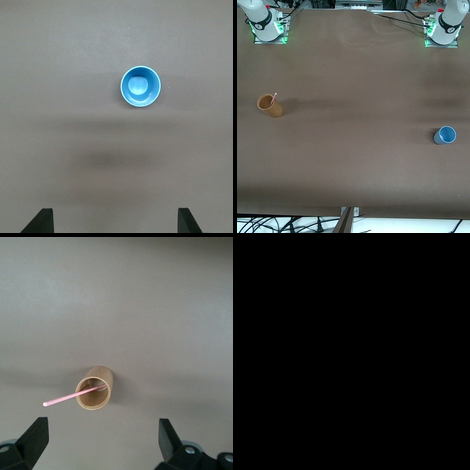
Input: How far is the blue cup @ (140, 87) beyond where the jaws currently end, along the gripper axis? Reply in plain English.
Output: 14.0 in along the approach axis.
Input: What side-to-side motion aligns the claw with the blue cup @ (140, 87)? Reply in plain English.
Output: Something like 1.4 in to the right.
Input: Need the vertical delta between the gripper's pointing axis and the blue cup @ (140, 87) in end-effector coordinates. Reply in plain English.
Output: You need 5.5 in up.
